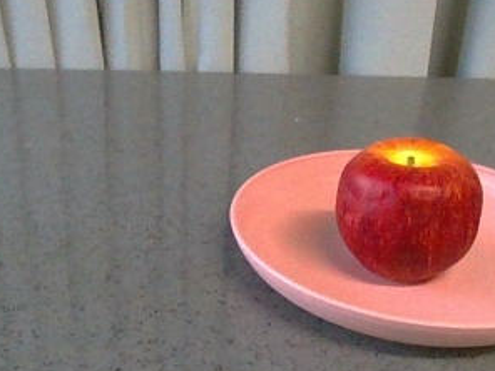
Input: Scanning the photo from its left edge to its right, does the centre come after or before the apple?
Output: Before.
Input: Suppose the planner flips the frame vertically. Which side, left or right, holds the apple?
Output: Right.
